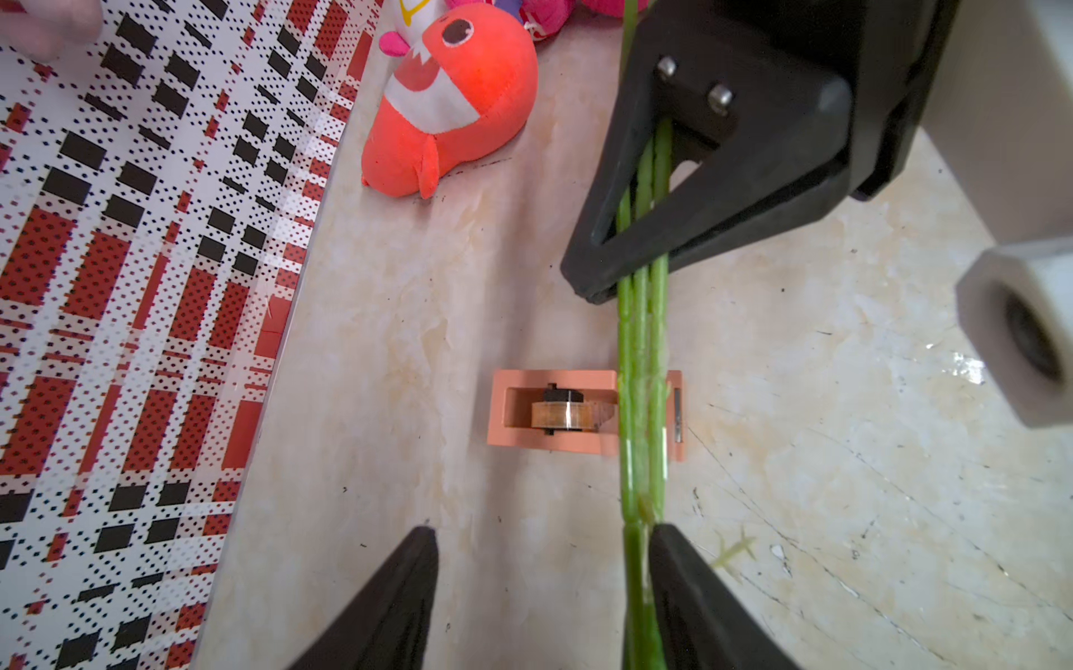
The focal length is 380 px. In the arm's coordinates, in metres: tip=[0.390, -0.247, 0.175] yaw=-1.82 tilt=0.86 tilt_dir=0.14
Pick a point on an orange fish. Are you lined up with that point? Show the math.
Orange fish: at (460, 91)
Where the gripper would land if lowered vertically: (647, 491)
Error right in the image: about -0.096 m
Error up in the image: about 0.258 m
Image right, in the arm's axes = (cos(yaw), sin(yaw)) = (cos(-1.82), sin(-1.82)) = (-0.247, -0.969)
Image up, in the arm's axes = (-sin(yaw), cos(yaw)) = (0.969, -0.247)
Move = error right * image right + error up * image up = -0.096 * (-0.247, -0.969) + 0.258 * (0.969, -0.247) = (0.274, 0.029) m
Target = tip + move = (0.390, -0.247) + (0.274, 0.029) = (0.664, -0.218) m
Distance to move = sqrt(0.274^2 + 0.029^2) = 0.276 m
Lined up (within 0.02 m)? 0.276 >= 0.02, so no
